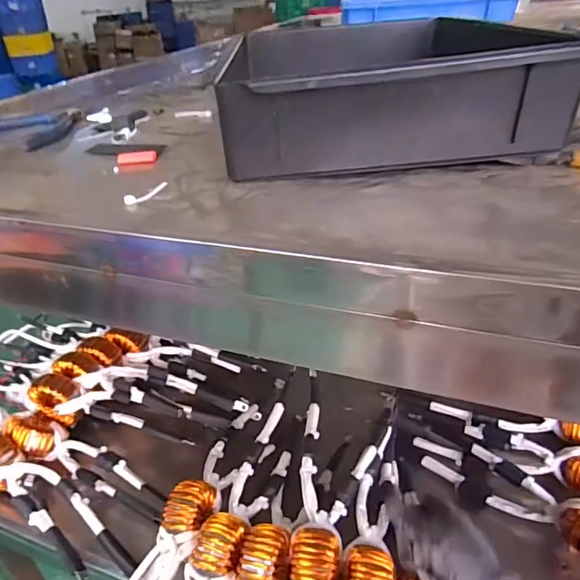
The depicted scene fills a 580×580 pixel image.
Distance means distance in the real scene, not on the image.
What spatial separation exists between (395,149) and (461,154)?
0.04 m

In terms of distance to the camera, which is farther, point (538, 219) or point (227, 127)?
point (227, 127)

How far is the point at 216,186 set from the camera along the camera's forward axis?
341 mm

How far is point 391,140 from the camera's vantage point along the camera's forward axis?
1.121ft

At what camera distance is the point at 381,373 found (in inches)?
9.04

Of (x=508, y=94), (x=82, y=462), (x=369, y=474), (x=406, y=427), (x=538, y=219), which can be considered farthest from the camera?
(x=406, y=427)

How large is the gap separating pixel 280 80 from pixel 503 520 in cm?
52.5

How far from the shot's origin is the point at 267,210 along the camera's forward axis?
30.0 cm

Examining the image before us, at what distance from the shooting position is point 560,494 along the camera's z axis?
573mm

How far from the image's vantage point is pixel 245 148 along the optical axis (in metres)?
0.34

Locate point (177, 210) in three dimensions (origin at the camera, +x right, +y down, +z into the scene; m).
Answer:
(-0.072, -0.049, 0.305)

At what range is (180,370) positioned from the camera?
0.70m

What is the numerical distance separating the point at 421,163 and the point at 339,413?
1.397ft

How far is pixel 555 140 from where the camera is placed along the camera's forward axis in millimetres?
343

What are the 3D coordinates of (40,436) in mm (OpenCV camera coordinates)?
(-312, 183, 553)

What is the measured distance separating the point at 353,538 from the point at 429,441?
0.735ft

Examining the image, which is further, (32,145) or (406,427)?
(406,427)

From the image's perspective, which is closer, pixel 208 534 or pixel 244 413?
pixel 208 534

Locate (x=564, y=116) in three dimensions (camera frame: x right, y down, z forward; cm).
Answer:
(16.7, -10.4, 33.7)

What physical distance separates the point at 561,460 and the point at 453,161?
41.6cm

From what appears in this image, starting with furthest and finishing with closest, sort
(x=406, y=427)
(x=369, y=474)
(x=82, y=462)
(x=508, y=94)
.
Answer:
(x=406, y=427)
(x=82, y=462)
(x=369, y=474)
(x=508, y=94)

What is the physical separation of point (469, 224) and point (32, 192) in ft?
0.95

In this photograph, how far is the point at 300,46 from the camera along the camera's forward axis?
2.074 feet
